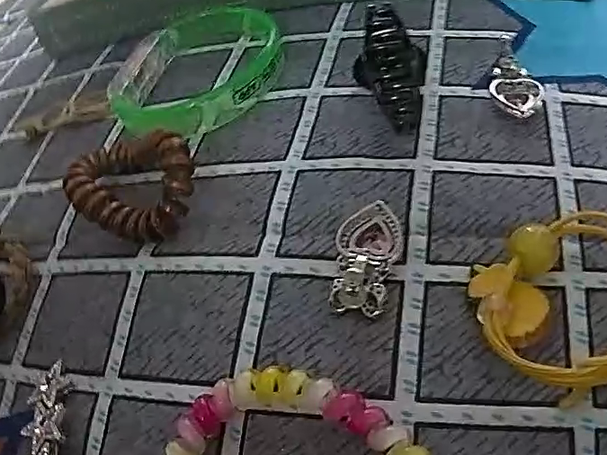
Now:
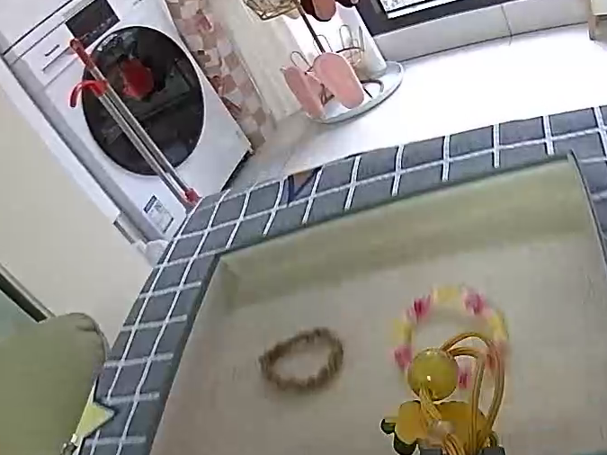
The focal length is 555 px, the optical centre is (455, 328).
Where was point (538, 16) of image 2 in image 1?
out of view
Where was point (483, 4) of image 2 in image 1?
out of view
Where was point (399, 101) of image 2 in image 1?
out of view
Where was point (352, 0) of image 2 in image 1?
out of view
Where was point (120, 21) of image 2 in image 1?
out of view
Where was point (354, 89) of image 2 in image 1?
out of view
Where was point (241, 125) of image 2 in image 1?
out of view
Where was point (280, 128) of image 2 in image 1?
out of view
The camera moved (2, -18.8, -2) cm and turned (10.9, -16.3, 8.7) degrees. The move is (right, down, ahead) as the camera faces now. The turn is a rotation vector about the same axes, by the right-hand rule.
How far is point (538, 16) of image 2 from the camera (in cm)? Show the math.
Same point in image 1: out of view, so can't triangulate
Depth by eye ~ 173.0 cm
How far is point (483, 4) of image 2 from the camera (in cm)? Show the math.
Same point in image 1: out of view, so can't triangulate
Depth by eye ~ 175.0 cm
